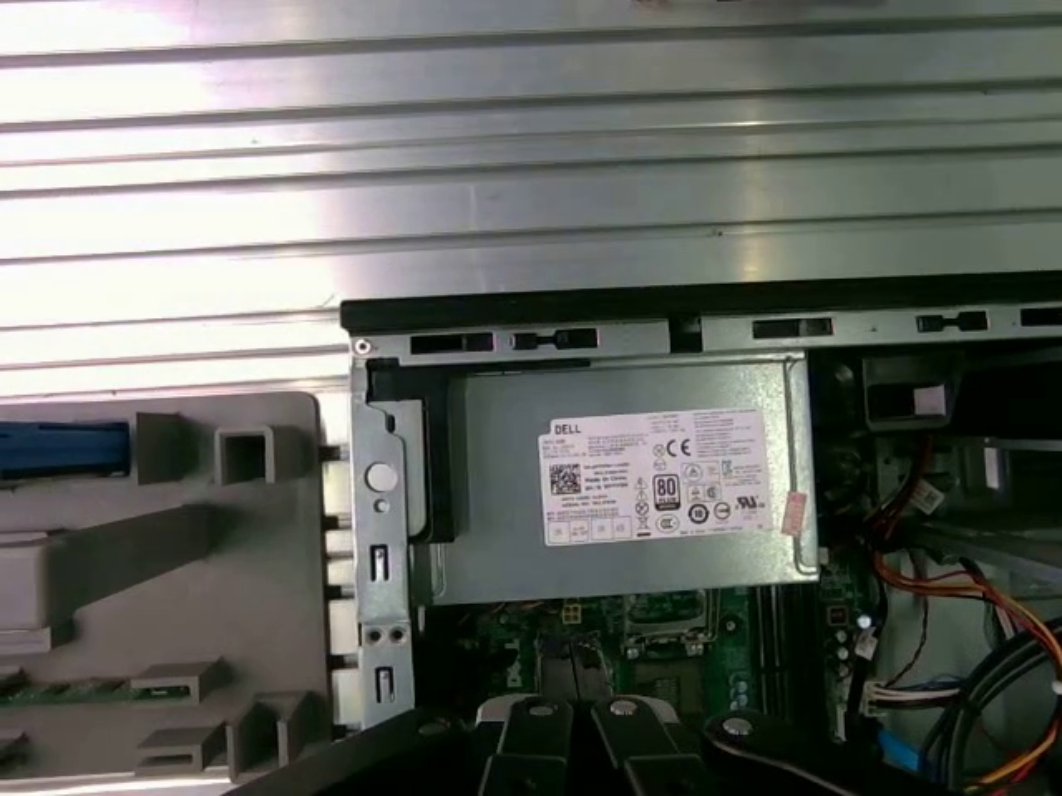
- Could you estimate how far the disk at <62, 448> is from the camera?
[A] 28.6 cm [B] 61.2 cm [C] 131.2 cm
- A
- What width must the gripper clear to close on the power supply at <633, 483>?
[A] 17.2 cm [B] 11.6 cm [C] 7.8 cm
- C
- Work out how far the power supply at <633, 483> is from the camera's viewpoint.
[A] 72.2 cm [B] 22.1 cm [C] 40.0 cm
- B
- What's the biggest dimension of the power supply at <633, 483>?
[A] 22.9 cm [B] 82.0 cm [C] 12.1 cm [D] 43.3 cm
- C
